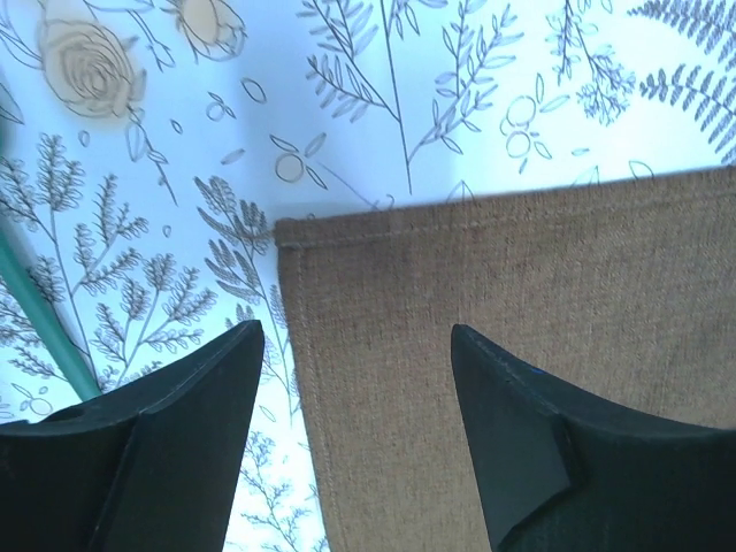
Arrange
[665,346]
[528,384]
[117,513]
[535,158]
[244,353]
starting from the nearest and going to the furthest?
1. [117,513]
2. [528,384]
3. [244,353]
4. [535,158]
5. [665,346]

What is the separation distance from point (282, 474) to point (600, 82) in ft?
0.67

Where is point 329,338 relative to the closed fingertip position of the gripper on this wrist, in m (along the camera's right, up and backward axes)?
(-0.010, -0.005, -0.029)

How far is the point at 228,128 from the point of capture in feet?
0.47

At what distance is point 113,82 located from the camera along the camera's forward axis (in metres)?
0.14

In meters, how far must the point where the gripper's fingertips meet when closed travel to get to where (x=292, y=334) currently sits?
0.04

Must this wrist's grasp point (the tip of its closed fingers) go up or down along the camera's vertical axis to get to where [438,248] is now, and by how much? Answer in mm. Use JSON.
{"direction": "up", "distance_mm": 29}

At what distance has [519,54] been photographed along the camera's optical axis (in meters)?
0.14

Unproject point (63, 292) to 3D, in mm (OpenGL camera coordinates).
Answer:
(-110, -5, -166)

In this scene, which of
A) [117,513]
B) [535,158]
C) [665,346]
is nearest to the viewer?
[117,513]

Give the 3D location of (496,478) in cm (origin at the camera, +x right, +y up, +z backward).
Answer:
(3.1, -4.5, -10.2)

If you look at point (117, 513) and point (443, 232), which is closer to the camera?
point (117, 513)

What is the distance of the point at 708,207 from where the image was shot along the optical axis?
0.527ft

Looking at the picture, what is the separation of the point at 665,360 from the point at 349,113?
167 millimetres

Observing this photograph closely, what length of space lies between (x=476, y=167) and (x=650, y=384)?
0.426 feet

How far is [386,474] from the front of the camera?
0.21 m

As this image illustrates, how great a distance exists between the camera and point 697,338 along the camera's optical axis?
0.612 feet

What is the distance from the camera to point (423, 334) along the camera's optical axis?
18.0 cm

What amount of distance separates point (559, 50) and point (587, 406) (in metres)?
0.11

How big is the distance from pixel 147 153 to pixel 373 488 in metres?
0.18

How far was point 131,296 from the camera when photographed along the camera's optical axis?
0.549 feet

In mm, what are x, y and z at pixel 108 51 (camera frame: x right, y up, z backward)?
(-74, 68, -132)

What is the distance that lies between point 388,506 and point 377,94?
190 millimetres

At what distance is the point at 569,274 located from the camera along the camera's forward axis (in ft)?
0.56

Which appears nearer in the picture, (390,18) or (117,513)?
(117,513)

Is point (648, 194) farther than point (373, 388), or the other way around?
point (373, 388)

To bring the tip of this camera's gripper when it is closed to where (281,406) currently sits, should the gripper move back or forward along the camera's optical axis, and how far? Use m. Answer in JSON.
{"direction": "forward", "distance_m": 0.044}
